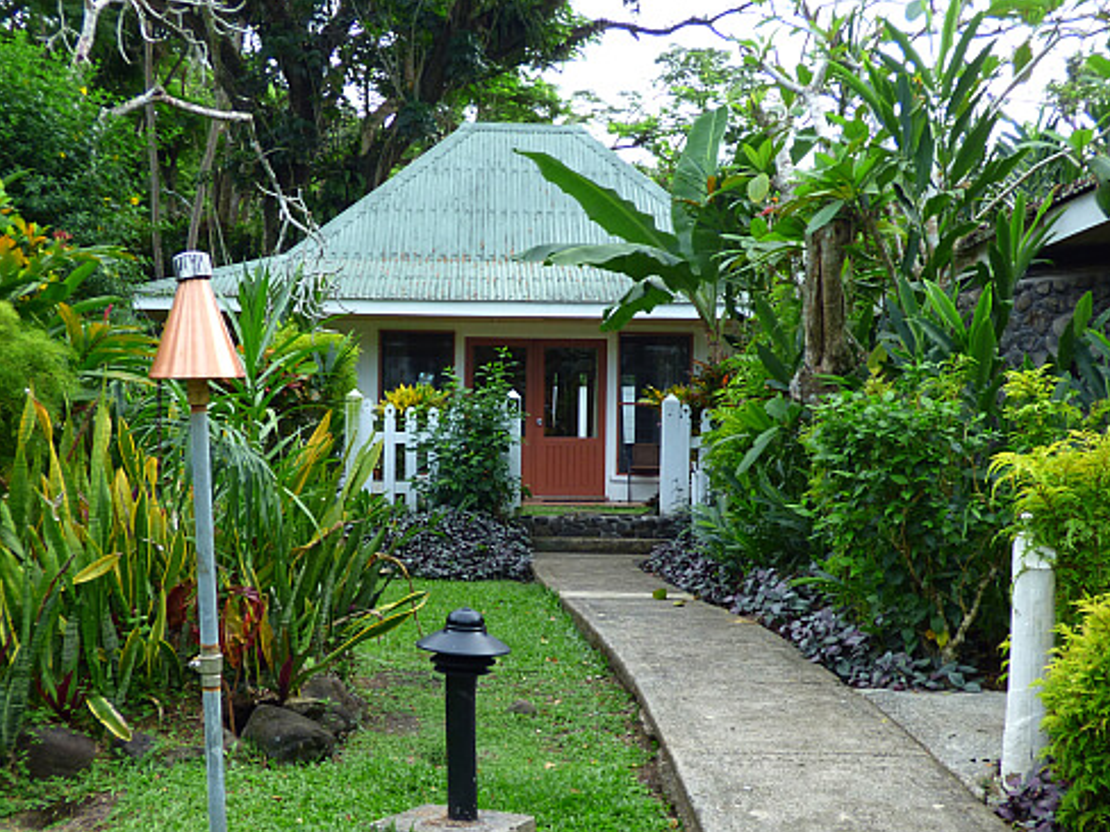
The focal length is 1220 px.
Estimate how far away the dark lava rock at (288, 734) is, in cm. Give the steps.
Opposite edges: (249, 717), (331, 755)
Actual span: about 34.0 cm
Span in the image = sqrt((331 - 249)^2 + (755 - 717)^2) = 90 px
Depth = focal length * actual span / span in the image = 1220 * 34.0 / 90 = 460.9 cm
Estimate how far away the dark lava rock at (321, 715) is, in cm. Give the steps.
Opposite edges: (293, 699), (349, 733)
Actual span: about 26.5 cm
Span in the image = sqrt((349 - 293)^2 + (733 - 699)^2) = 66 px
Depth = focal length * actual span / span in the image = 1220 * 26.5 / 66 = 489.8 cm
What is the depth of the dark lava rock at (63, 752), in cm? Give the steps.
Opposite edges: (20, 746), (96, 746)
Actual span: about 25.7 cm
Span in the image = 96 - 20 = 76 px
Depth = focal length * actual span / span in the image = 1220 * 25.7 / 76 = 412.6 cm
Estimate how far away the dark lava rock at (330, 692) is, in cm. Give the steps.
Opposite edges: (303, 685), (363, 712)
Actual span: about 28.0 cm
Span in the image = sqrt((363 - 303)^2 + (712 - 685)^2) = 66 px
Depth = focal length * actual span / span in the image = 1220 * 28.0 / 66 = 517.6 cm
